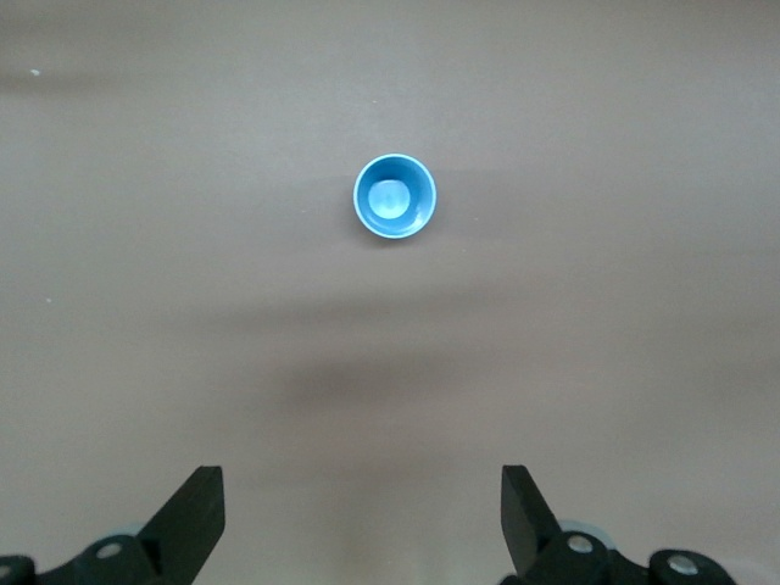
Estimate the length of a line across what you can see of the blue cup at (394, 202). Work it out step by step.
Physical size ≈ 8.9 cm
Edge pixels: (394, 154), (394, 238)
Size in pixels = 238 - 154 = 84 px
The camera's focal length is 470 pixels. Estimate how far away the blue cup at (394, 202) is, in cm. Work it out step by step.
Distance = focal length × physical size / size in pixels = 470 × 8.9 / 84 = 49.8 cm
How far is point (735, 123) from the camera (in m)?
0.564
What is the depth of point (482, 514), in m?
0.646
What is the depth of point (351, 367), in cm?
58.9
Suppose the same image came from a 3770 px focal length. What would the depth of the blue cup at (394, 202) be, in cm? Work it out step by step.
Distance = focal length × physical size / size in pixels = 3770 × 8.9 / 84 = 399.4 cm
